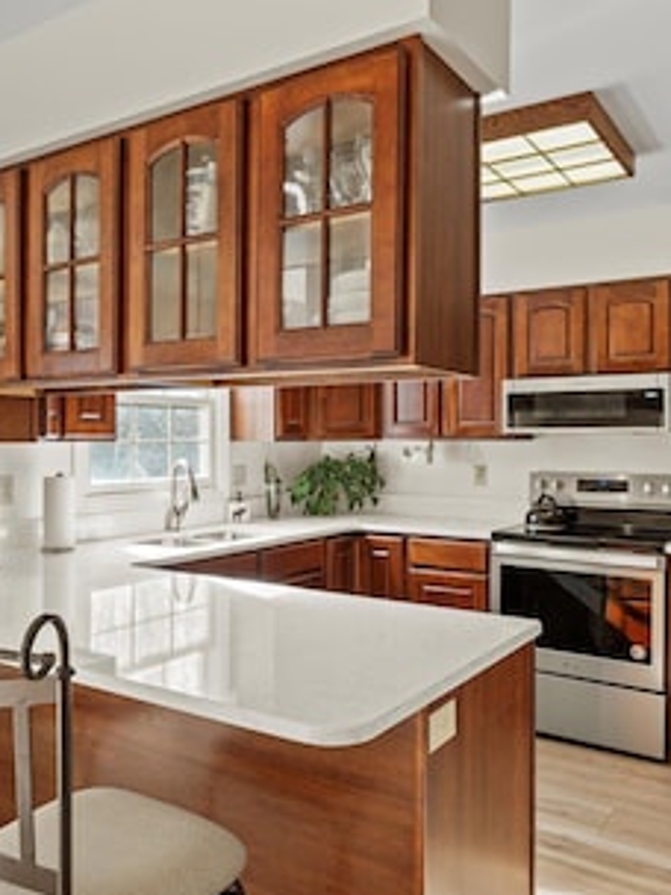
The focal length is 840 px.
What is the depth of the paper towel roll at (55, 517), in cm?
330.7
